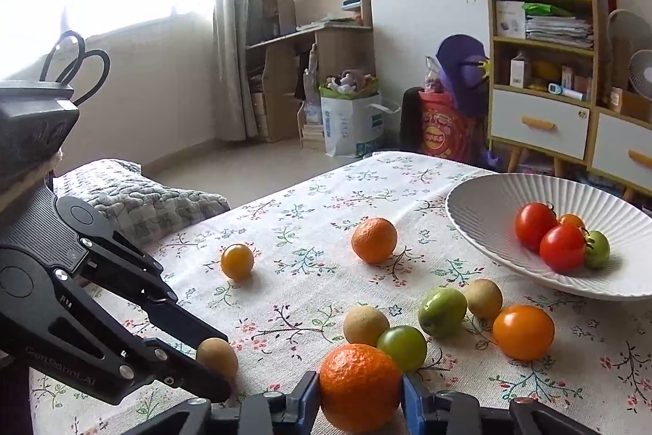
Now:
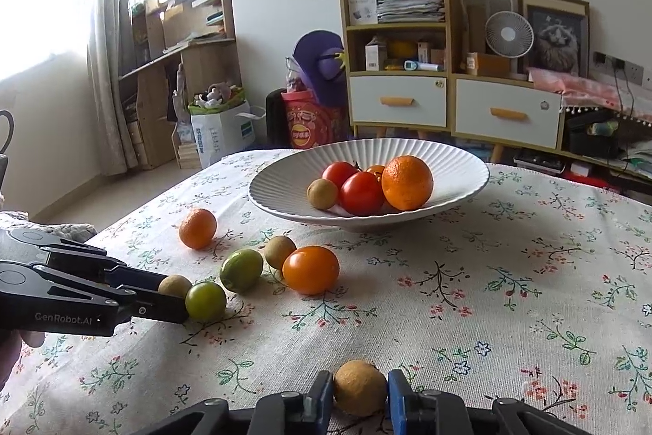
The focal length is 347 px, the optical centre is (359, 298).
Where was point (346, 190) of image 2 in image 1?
[550, 241]
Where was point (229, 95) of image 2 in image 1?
[363, 84]
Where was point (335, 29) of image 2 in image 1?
[480, 36]
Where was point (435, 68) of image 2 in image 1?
[579, 96]
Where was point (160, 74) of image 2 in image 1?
[289, 50]
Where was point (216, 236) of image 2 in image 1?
[394, 253]
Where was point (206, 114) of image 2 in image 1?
[337, 99]
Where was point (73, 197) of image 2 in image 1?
[184, 155]
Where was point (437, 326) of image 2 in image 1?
[632, 420]
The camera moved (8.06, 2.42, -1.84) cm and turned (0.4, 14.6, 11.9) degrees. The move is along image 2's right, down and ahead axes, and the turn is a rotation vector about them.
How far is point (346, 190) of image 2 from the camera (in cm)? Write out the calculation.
In image 1: (550, 241)
Lens distortion: too large to triangulate
Estimated depth ~ 27.3 cm
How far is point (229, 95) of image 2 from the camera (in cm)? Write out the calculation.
In image 1: (363, 84)
Lens distortion: too large to triangulate
Estimated depth ~ 137.7 cm
